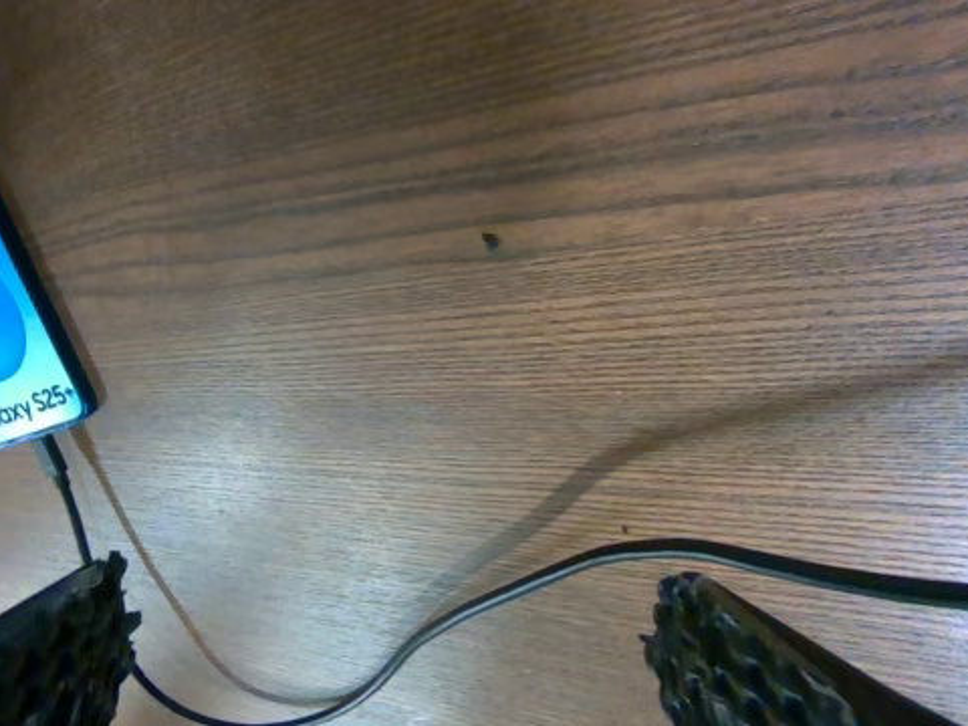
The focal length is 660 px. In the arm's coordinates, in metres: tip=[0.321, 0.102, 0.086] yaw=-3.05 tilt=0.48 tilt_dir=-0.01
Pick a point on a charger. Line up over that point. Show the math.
Charger: at (805, 565)
Where the gripper would land: (565, 373)
Error right in the picture ≈ 0.064 m
Error up in the picture ≈ -0.039 m
Picture right, in the arm's axes = (cos(yaw), sin(yaw)) = (cos(-3.05), sin(-3.05)) = (-0.996, -0.091)
Picture up, in the arm's axes = (-sin(yaw), cos(yaw)) = (0.091, -0.996)
Move = error right * picture right + error up * picture up = 0.064 * (-0.996, -0.091) + (-0.039) * (0.091, -0.996) = (-0.067, 0.033) m
Goal = tip + move = (0.321, 0.102) + (-0.067, 0.033) = (0.254, 0.135) m
Distance to move = sqrt((-0.067)^2 + 0.033^2) = 0.075 m
Lined up already (within 0.02 m)? 0.075 >= 0.02, so no
